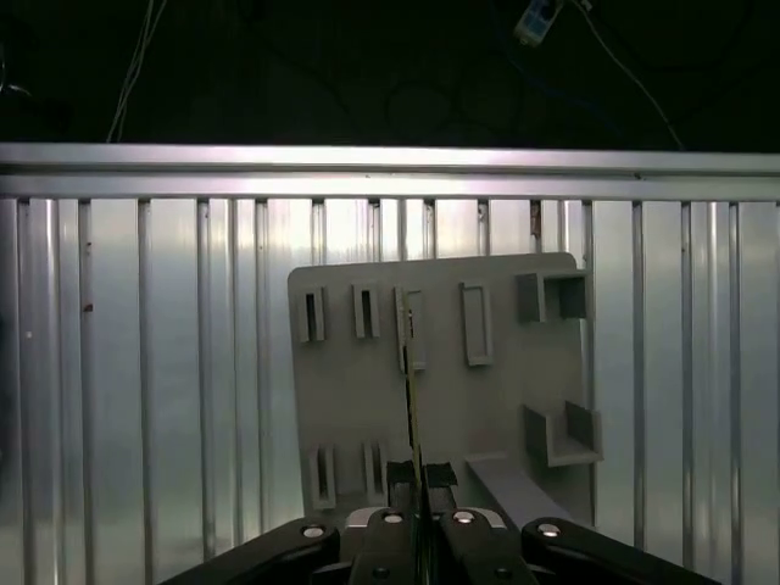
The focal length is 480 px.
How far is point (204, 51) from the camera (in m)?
1.136
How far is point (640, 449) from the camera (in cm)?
36.3
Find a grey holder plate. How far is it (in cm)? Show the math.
Pixel: (496, 319)
Opposite edges: (297, 402), (582, 386)
Size in pixels = √((582 − 297)² + (402 − 386)²) = 285 px
Actual size ≈ 20.6 cm
Distance = focal length × actual size ÷ size in pixels = 480 × 20.6 ÷ 285 = 34.7 cm
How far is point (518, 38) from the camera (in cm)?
119.5
